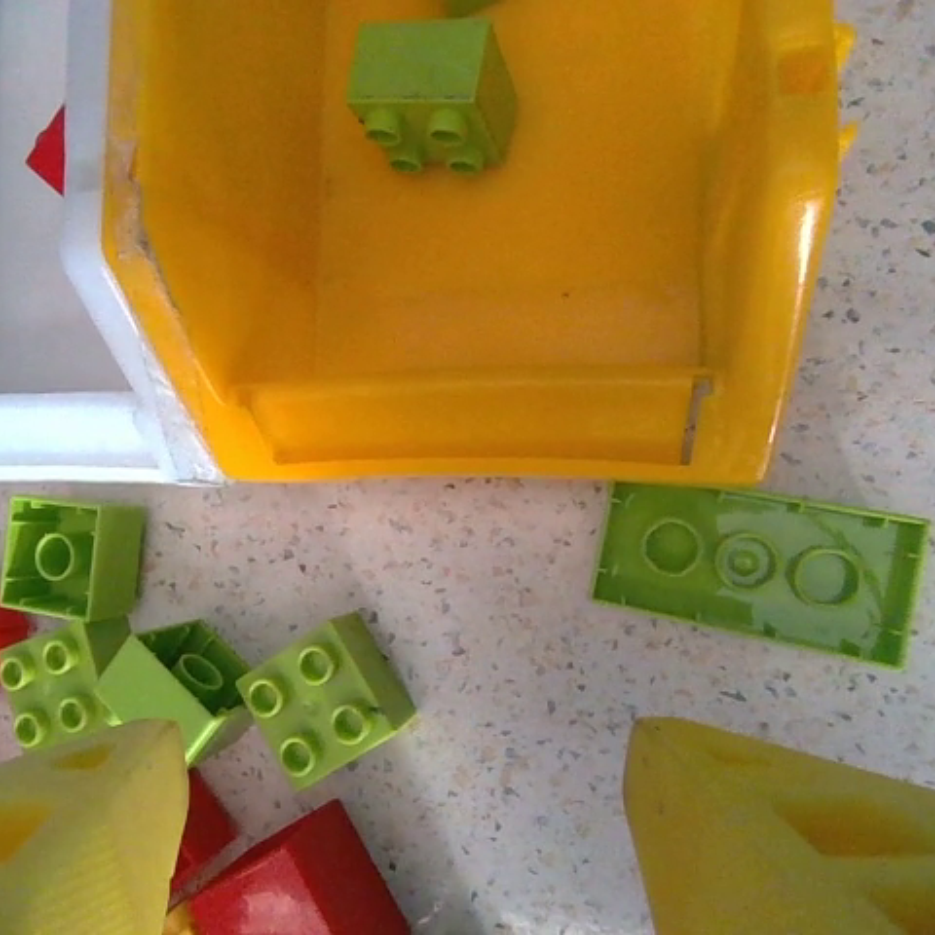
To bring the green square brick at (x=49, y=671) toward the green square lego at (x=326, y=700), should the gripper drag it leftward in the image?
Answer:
no
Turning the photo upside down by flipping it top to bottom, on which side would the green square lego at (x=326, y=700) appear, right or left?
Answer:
left
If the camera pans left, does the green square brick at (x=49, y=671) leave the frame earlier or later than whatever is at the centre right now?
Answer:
later
